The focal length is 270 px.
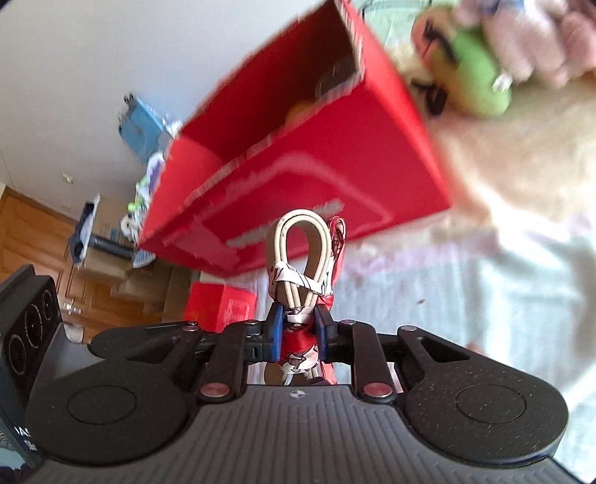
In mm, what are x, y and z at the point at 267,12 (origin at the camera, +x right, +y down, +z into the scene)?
(-77, -567, 510)

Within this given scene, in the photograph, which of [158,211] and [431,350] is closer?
[431,350]

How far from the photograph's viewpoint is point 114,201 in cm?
113.9

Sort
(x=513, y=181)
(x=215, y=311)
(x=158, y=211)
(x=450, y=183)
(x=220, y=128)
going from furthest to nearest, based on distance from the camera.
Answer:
(x=220, y=128)
(x=158, y=211)
(x=215, y=311)
(x=450, y=183)
(x=513, y=181)

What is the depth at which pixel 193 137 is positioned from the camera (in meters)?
0.37

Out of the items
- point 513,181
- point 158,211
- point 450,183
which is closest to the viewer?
point 513,181

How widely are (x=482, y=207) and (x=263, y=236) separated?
0.18 m

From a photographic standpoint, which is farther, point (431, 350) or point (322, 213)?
point (322, 213)

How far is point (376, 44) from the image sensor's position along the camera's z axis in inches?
7.62

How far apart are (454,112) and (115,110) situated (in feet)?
3.72

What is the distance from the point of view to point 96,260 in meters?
1.00

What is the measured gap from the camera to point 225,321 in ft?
0.90

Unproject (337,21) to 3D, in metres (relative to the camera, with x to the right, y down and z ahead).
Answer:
(0.039, -0.223, 0.215)

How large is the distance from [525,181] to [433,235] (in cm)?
8.6

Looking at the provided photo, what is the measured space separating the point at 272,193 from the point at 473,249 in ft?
0.47

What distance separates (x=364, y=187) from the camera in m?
0.17

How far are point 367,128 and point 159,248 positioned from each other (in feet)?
0.80

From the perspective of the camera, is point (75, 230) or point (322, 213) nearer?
point (322, 213)

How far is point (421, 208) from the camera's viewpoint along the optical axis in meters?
0.19

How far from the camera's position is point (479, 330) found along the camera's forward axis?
0.14 metres

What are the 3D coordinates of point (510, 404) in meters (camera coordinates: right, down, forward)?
(0.048, 0.037, 0.041)

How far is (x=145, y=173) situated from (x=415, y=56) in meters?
1.32

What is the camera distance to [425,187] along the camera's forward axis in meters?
0.17
